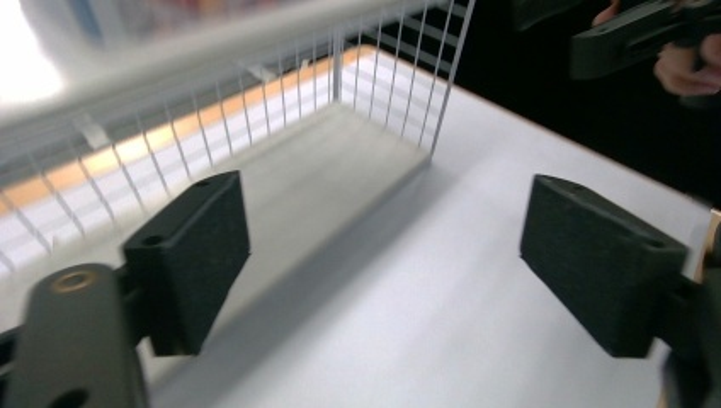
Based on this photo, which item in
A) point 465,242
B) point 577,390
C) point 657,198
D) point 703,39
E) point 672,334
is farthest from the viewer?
point 657,198

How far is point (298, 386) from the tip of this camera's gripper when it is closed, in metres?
0.20

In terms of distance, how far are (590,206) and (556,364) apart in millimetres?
254

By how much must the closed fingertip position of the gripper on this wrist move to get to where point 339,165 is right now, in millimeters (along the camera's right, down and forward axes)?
(-28, -36, 286)

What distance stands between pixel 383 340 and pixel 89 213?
29.0 centimetres

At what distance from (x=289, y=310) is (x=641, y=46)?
276 millimetres

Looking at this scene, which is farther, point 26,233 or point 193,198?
point 26,233

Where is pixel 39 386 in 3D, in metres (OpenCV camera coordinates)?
(-0.040, 0.023, 0.045)

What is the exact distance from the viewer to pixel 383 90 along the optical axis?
538 millimetres

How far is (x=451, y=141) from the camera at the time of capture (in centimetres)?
46.6

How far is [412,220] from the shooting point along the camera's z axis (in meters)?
0.37

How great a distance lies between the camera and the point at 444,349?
0.28 metres

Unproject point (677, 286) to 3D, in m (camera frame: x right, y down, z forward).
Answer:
(0.060, 0.015, 0.069)

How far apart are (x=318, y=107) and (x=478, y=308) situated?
0.31 meters

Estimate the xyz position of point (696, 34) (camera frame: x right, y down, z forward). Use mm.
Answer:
(163, -82, 179)

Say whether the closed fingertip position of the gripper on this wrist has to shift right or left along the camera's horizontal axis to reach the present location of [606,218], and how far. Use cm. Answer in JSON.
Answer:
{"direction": "right", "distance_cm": 4.7}

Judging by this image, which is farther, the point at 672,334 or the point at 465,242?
the point at 465,242

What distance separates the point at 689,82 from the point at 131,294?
310 mm

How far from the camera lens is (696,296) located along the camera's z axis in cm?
6.5

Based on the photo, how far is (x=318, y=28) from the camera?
0.21 meters

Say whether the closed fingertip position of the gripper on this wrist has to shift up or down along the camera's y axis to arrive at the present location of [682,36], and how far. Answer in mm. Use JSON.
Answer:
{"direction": "up", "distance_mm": 77}

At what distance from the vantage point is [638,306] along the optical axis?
0.234ft

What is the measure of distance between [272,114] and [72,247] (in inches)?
9.92

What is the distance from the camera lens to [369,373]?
0.27 m

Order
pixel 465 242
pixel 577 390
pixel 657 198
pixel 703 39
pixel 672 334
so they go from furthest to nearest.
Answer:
pixel 657 198, pixel 465 242, pixel 577 390, pixel 703 39, pixel 672 334

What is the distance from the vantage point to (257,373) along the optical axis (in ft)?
0.85

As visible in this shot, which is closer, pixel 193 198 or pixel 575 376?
pixel 193 198
